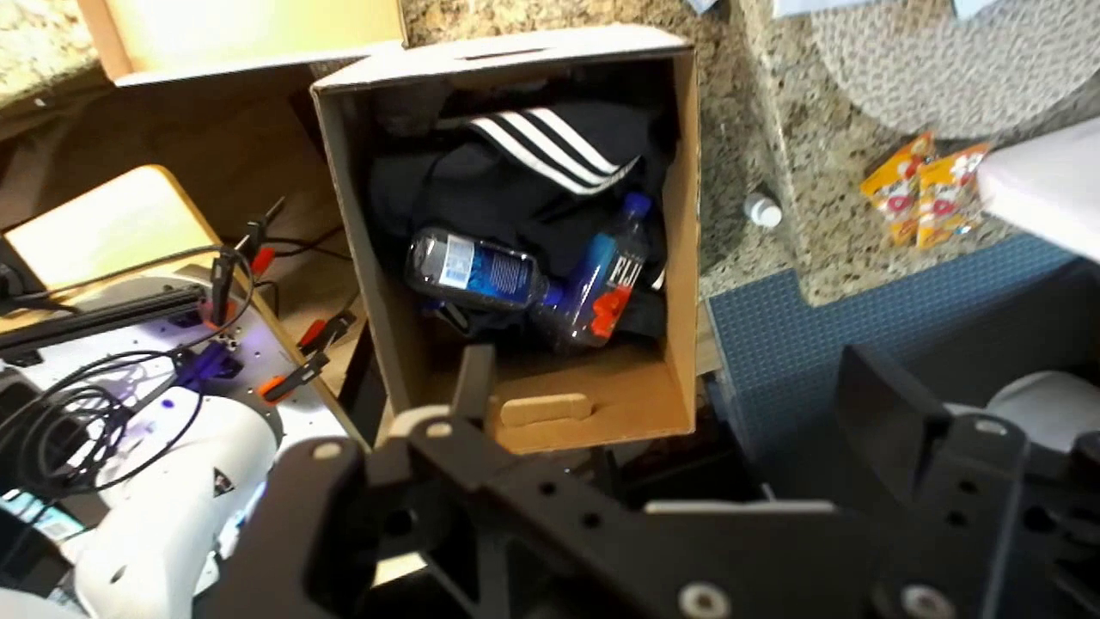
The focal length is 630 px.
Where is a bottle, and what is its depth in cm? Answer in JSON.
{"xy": [467, 272], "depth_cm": 63.5}
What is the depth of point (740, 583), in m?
0.07
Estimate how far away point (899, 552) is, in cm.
7.7
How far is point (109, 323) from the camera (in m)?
0.77
